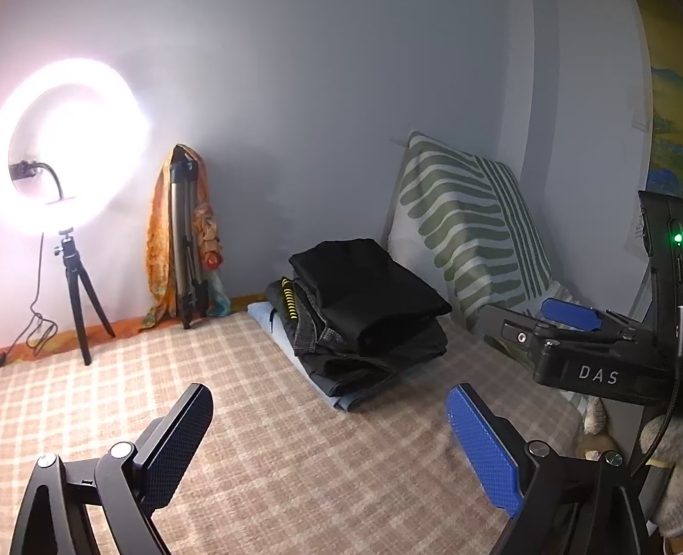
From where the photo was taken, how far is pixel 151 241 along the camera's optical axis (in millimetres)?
455

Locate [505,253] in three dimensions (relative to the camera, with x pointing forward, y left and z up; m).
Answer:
(0.784, -0.473, 0.076)

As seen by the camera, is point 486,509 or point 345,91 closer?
point 486,509

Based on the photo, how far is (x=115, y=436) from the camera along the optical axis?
0.27 m

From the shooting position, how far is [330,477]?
289mm

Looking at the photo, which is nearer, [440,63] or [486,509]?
[486,509]

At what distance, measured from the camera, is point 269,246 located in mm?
646

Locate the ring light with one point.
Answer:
[65,146]

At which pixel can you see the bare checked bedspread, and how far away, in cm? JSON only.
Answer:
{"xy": [286, 490], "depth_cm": 26.5}

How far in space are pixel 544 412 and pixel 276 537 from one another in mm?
467

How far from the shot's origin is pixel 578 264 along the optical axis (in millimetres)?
1054

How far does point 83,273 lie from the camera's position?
36.0 cm

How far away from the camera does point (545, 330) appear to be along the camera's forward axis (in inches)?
4.81

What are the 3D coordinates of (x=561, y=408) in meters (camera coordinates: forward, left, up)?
(0.415, -0.413, -0.230)

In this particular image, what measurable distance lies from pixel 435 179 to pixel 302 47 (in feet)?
1.44

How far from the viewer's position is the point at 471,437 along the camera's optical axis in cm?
8.4

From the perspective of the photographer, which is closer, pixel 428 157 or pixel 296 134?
pixel 296 134

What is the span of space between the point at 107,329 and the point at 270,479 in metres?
0.40

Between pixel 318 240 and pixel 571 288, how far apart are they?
3.856 ft
